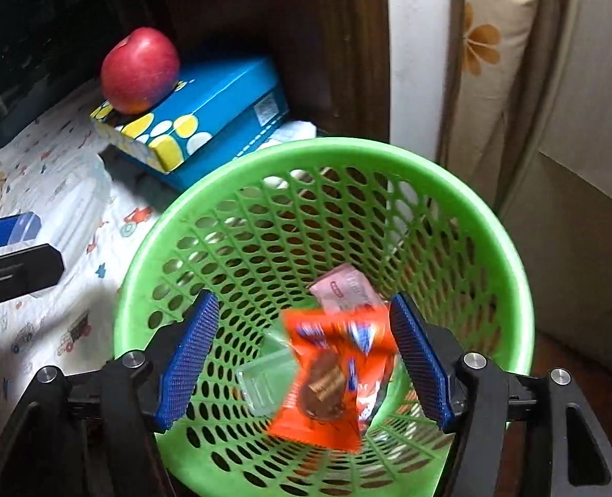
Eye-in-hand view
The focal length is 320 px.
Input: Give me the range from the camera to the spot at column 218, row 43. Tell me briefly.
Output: The spot at column 218, row 43 appears at a camera distance of 0.333m.
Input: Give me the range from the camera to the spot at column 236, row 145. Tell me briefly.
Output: The spot at column 236, row 145 appears at a camera distance of 0.309m.
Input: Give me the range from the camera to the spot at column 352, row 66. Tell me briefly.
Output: The spot at column 352, row 66 appears at a camera distance of 0.267m.
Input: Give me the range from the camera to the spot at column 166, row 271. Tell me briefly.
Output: The spot at column 166, row 271 appears at a camera distance of 0.237m.
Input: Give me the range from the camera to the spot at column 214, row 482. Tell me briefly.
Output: The spot at column 214, row 482 appears at a camera distance of 0.132m.
